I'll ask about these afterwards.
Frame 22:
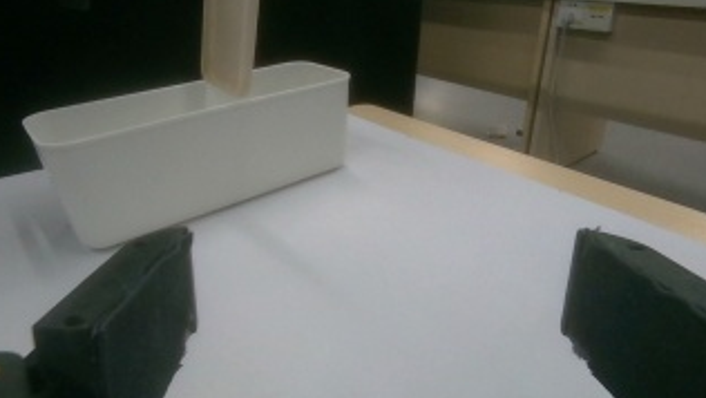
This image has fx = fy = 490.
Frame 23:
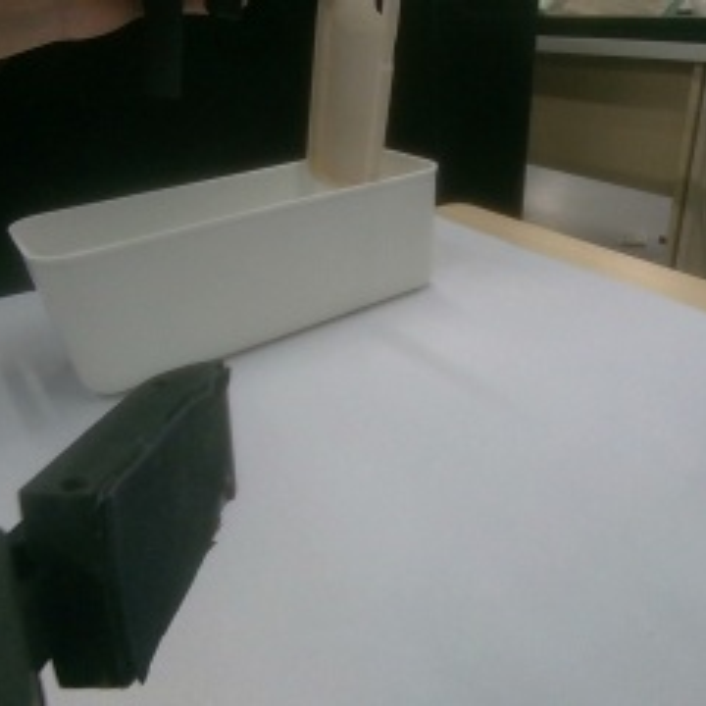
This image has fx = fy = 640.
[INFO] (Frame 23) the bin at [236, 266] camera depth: 0.400 metres
